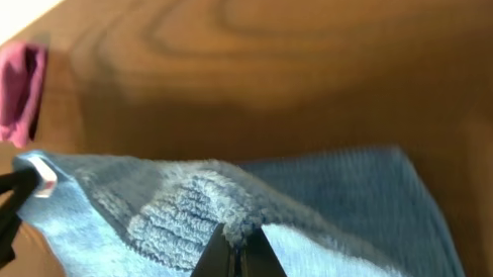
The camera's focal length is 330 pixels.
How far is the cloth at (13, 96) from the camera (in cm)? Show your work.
Physical size: about 15.2 cm
Edges: (3, 140), (27, 44)
Size in the image = sqrt((27 - 3)^2 + (140 - 44)^2) = 99 px
Distance from the camera = focal length * physical size / size in the image = 330 * 15.2 / 99 = 50.7 cm
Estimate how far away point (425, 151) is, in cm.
13.9
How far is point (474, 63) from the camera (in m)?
0.13
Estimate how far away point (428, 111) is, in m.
0.14
